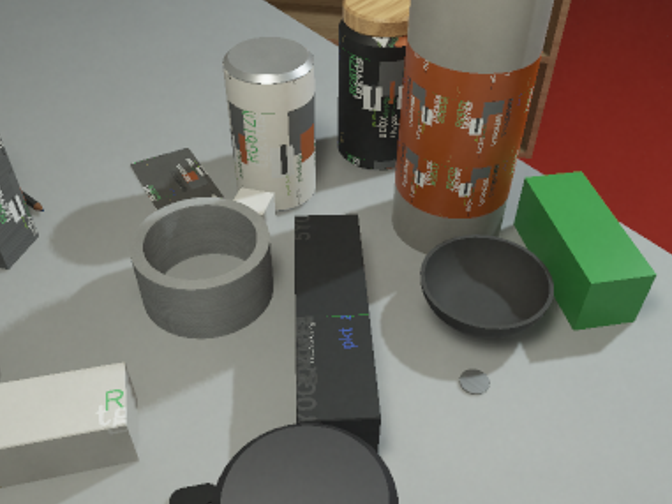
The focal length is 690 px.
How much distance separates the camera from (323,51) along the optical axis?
2.531 feet

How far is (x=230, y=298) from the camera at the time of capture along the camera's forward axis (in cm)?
45.1

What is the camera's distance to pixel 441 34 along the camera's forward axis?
0.42 metres

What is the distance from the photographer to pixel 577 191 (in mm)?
517

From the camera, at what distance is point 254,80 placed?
19.15 inches

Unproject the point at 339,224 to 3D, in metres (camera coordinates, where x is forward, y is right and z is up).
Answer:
(0.495, 0.003, 0.019)

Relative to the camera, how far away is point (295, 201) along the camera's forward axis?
56.3 centimetres

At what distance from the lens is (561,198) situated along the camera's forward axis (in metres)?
0.51

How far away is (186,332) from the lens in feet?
1.53

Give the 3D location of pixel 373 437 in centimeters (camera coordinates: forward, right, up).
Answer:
(38.9, 2.1, -10.6)

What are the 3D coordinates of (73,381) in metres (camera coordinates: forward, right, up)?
(0.396, -0.150, -0.074)

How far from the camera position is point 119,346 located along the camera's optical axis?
46.4 centimetres
